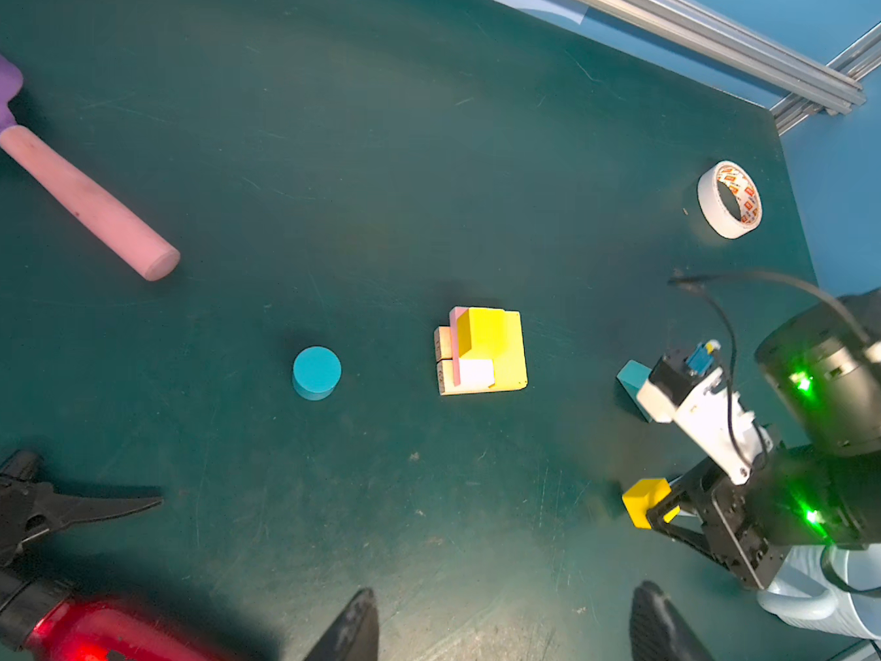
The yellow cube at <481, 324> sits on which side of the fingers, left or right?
left
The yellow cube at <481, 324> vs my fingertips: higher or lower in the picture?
higher
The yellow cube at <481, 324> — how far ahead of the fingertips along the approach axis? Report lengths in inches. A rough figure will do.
10 in
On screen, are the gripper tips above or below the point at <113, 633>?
above
